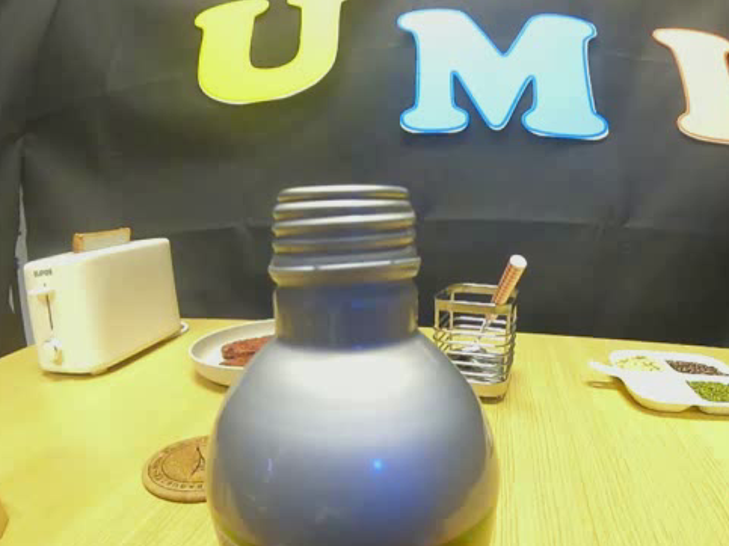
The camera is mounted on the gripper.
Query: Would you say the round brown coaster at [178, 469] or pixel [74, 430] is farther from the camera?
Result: pixel [74, 430]
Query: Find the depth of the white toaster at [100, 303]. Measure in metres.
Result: 0.58
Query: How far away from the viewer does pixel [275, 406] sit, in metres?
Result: 0.08
